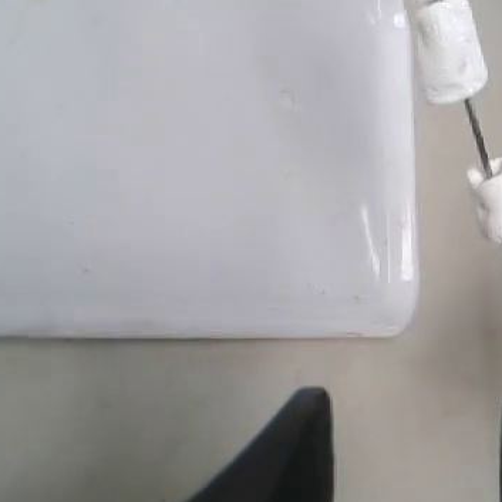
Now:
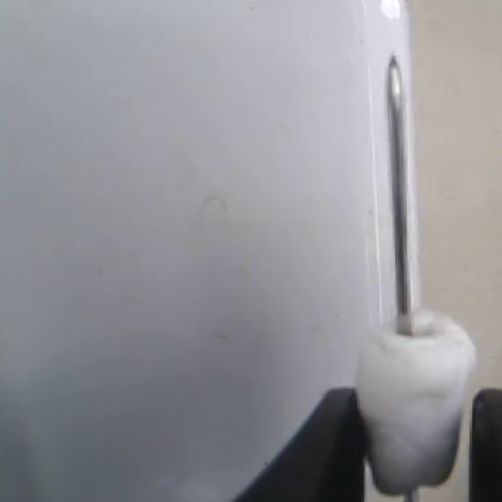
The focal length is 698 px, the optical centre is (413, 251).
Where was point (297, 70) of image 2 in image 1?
[337, 38]
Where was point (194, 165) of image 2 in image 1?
[275, 63]
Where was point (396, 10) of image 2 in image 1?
[402, 24]
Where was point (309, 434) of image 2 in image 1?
on the gripper
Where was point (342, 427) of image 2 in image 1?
on the gripper
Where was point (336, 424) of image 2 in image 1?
on the gripper
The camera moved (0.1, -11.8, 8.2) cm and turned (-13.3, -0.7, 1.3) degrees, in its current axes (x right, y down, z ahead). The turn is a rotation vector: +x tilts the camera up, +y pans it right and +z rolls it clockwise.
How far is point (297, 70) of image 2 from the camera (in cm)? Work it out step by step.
Match in image 1: (337, 38)
Lens distortion: small
With the camera's turn undone = (337, 38) rotated by (13.3, 0.7, -1.3) degrees = (331, -154)
Disparity in y = -154 − 70 = -224 px
Pixels from centre = -154 − 251 = -405 px
Depth = (focal length × move down − pixels from centre × move ahead) / disparity = (698 × (-11.8) − (-405) × 8.2) / (-224) = (-8236.4 − (-3321)) / (-224) = -4915.4 / (-224) = 21.9 cm
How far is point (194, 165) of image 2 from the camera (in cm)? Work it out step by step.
Match in image 1: (275, 63)
Lens distortion: small
With the camera's turn undone = (275, 63) rotated by (13.3, 0.7, -1.3) degrees = (264, -122)
Disparity in y = -122 − 165 = -287 px
Pixels from centre = -122 − 251 = -373 px
Depth = (focal length × move down − pixels from centre × move ahead) / disparity = (698 × (-11.8) − (-373) × 8.2) / (-287) = (-8236.4 − (-3058.6)) / (-287) = -5177.8 / (-287) = 18.0 cm
